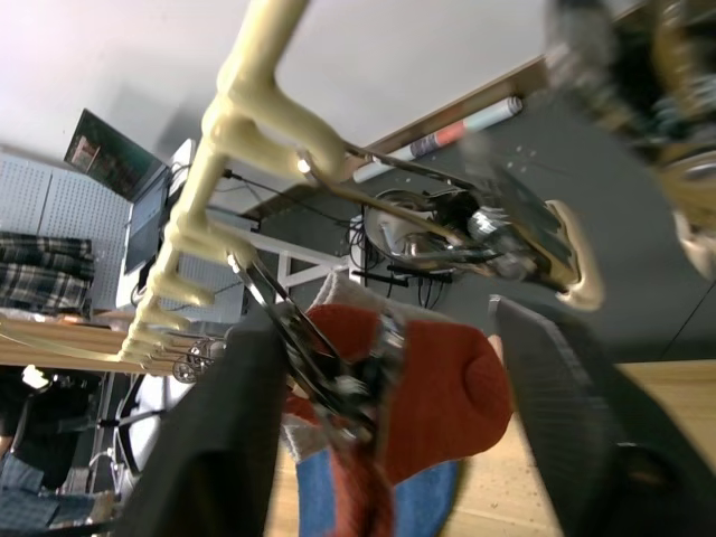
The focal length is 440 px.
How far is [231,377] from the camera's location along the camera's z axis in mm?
72

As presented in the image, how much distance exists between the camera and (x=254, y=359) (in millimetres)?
77

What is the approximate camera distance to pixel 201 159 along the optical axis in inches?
3.68

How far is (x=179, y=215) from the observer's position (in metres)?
0.108

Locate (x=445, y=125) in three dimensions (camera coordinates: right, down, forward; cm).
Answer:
(23.6, -37.2, 116.8)

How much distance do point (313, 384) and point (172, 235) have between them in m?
0.054

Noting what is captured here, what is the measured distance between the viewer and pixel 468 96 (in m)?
1.070

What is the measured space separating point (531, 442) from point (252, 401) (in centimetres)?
5.1

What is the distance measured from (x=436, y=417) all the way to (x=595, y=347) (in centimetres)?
5.3

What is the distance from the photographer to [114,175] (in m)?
1.261

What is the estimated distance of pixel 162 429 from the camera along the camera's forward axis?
0.213 feet

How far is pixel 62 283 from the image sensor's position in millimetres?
1362

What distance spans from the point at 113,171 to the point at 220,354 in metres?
1.382

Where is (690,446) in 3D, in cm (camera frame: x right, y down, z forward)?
(4.8, 2.6, 6.2)

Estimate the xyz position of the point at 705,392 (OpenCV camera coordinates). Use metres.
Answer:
(0.178, 0.065, 0.220)

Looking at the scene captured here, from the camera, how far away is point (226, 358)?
7.6cm
